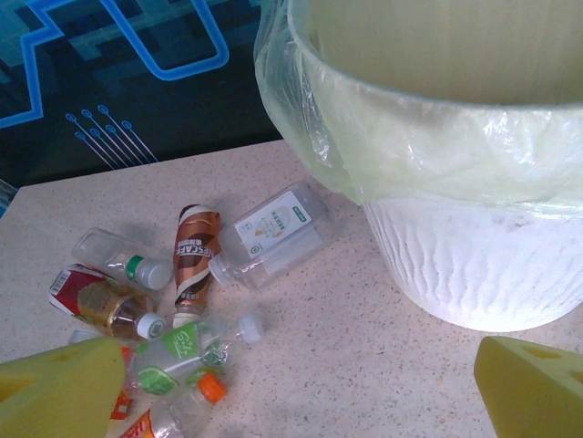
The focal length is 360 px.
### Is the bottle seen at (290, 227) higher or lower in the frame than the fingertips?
higher

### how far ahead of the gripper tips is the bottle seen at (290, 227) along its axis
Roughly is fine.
32 centimeters

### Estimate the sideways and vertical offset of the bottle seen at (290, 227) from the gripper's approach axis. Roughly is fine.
left 1 centimeter; down 12 centimeters

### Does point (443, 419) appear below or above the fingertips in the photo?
below

